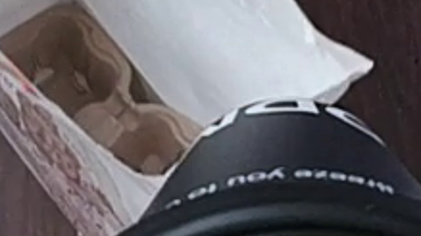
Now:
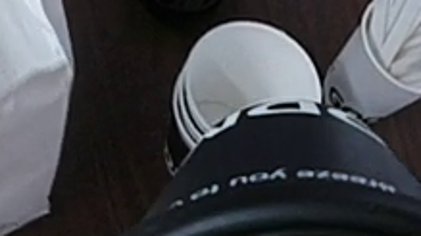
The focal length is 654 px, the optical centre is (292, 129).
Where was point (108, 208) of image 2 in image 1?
out of view
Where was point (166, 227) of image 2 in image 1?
on the gripper
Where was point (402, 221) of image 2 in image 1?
on the gripper
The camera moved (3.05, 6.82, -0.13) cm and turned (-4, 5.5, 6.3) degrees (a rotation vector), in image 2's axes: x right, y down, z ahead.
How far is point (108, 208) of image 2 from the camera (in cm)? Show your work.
In image 1: out of view, so can't triangulate
Depth ≈ 48.0 cm
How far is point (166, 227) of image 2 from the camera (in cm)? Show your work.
In image 1: it moves with the camera, so can't triangulate
Depth ≈ 8.3 cm
